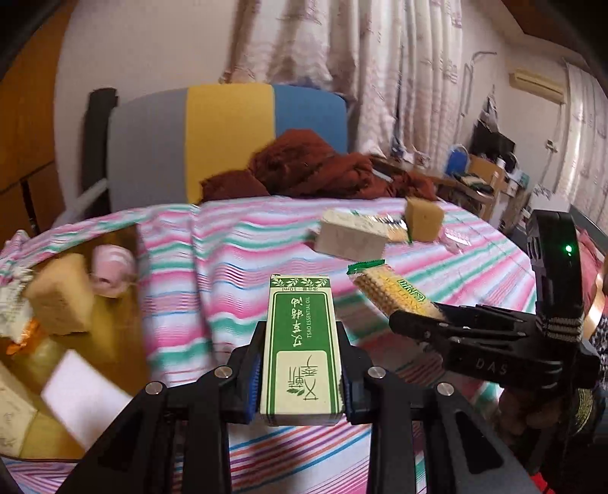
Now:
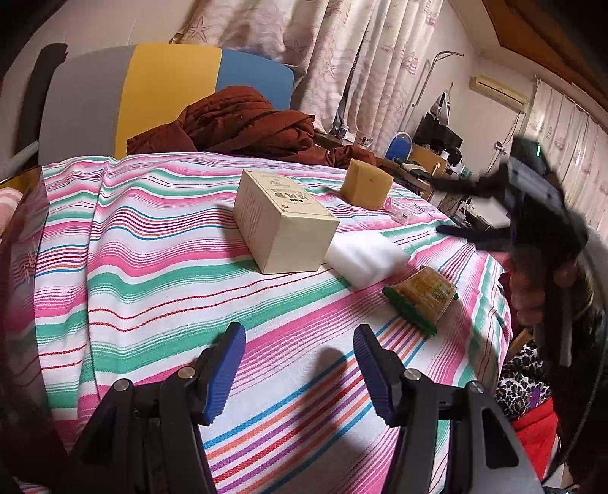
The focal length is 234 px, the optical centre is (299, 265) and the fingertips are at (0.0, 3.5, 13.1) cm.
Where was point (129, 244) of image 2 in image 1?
[234, 295]
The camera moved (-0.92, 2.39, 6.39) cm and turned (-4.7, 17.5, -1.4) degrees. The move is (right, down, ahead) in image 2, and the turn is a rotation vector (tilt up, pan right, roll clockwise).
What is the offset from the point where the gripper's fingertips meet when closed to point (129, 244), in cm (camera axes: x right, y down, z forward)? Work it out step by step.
Same point in image 1: (234, 295)
Lens distortion: too large to triangulate
Depth: about 13.2 cm
Right of the camera: about -11.9 cm
Down from the camera: about -1.4 cm
Offset = (right, down, depth) - fingertips = (-11.9, -1.4, 13.2) - (0.0, 3.5, 13.1) = (-11.9, -4.9, 0.1) cm
Would closing now pinch that exact spot? no
